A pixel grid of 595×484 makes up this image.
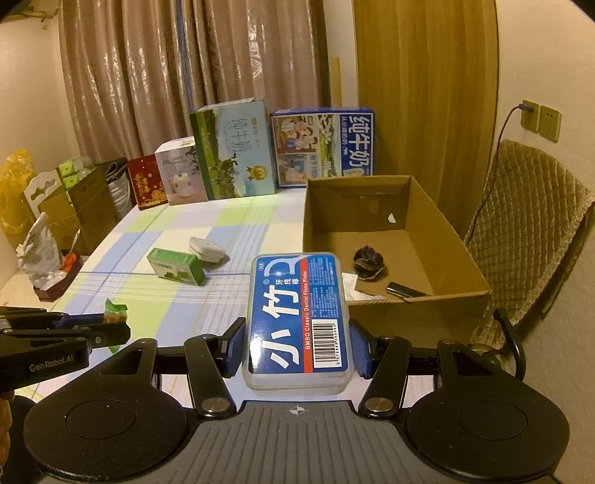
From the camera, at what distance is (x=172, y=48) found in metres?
1.168

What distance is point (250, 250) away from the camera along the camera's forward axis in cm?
58.0

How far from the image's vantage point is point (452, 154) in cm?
78.8

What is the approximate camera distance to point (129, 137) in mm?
1442

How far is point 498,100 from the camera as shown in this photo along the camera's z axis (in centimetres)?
64.0

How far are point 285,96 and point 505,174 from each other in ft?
4.093

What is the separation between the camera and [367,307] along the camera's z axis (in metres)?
0.263

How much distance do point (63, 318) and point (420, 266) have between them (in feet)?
1.750

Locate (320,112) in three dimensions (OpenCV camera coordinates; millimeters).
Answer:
(63, -378, 657)

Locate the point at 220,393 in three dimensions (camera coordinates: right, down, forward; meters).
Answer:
(-0.019, 0.034, 0.062)

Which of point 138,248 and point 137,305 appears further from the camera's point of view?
point 138,248

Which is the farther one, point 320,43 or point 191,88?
point 191,88

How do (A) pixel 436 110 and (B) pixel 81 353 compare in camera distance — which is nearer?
(B) pixel 81 353

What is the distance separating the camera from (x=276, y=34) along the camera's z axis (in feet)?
3.894

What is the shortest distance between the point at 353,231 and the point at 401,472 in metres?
0.570

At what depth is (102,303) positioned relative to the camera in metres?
0.475

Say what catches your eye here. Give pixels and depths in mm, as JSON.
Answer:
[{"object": "blue label", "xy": [298, 313], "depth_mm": 131}, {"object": "open brown cardboard box", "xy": [439, 309], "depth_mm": 263}]

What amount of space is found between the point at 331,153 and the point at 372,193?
0.828ft
